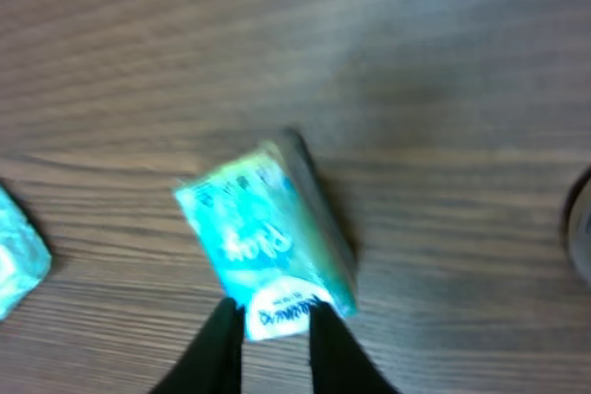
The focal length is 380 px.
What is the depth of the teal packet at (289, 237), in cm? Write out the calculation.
Actual span ≈ 5.2 cm
Edges: (216, 274), (332, 216)
Span in pixels = √((332 - 216)² + (274 - 216)²) = 130 px
Distance from the camera = focal length × actual span / span in pixels = 380 × 5.2 / 130 = 15.2 cm
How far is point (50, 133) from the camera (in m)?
0.19
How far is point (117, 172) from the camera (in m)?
0.19
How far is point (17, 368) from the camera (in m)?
0.24
